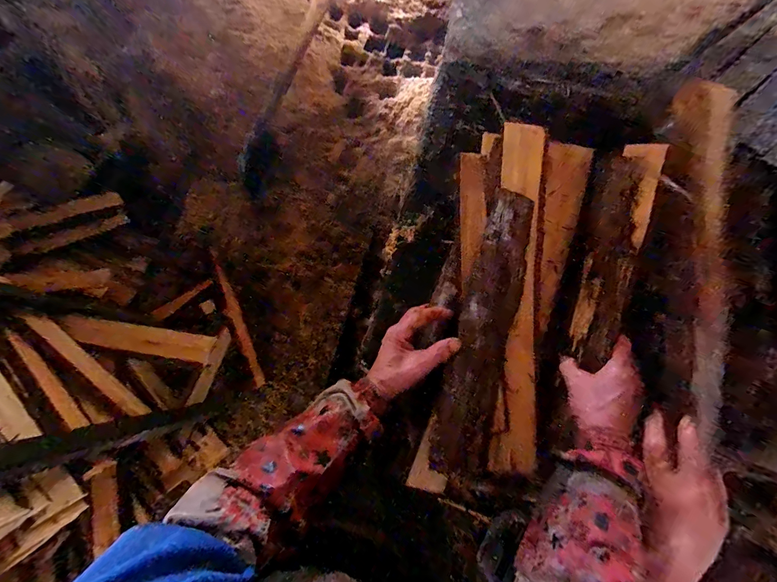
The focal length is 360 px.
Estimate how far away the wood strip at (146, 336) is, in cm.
103.5
